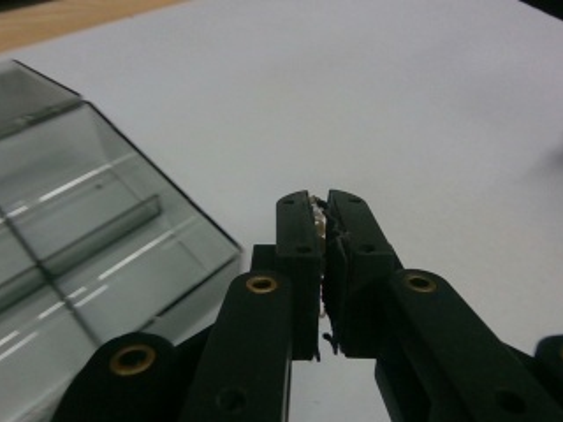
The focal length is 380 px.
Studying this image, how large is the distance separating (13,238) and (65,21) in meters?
0.220

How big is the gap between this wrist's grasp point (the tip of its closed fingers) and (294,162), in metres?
0.144

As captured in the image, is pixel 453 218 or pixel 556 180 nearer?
pixel 453 218

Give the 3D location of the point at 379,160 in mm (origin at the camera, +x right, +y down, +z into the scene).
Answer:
(67, -34, 262)

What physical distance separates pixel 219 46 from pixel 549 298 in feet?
0.978

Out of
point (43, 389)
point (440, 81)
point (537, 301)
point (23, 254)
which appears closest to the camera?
point (43, 389)

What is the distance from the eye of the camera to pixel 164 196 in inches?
7.27

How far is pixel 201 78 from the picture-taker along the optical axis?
29.3 cm

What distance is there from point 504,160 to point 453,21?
21.2 cm

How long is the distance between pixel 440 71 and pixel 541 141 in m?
0.104

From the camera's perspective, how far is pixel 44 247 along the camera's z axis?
0.636 feet

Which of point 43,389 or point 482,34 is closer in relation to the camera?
point 43,389

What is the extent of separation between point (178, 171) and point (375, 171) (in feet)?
0.420

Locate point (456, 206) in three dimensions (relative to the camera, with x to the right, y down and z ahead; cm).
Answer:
(11.3, -0.3, 24.6)

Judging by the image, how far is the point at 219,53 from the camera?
1.038ft

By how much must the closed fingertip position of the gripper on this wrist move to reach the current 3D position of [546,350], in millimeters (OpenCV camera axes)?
(31, 14, -55)

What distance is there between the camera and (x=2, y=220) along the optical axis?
198mm

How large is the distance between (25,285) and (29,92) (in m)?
0.149

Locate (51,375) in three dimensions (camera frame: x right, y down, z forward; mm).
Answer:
(-97, 69, 160)

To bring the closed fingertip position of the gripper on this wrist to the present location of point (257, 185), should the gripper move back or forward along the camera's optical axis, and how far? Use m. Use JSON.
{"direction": "forward", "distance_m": 0.122}

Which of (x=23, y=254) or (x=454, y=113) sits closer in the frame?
(x=23, y=254)

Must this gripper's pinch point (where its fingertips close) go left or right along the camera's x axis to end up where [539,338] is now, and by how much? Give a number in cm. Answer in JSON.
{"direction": "right", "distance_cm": 12.5}

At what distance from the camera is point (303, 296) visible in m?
0.077

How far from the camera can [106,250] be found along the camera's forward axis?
196mm

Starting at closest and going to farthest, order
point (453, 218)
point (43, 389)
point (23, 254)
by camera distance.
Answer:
point (43, 389) → point (23, 254) → point (453, 218)

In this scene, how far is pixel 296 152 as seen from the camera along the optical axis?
258 millimetres

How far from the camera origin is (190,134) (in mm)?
255
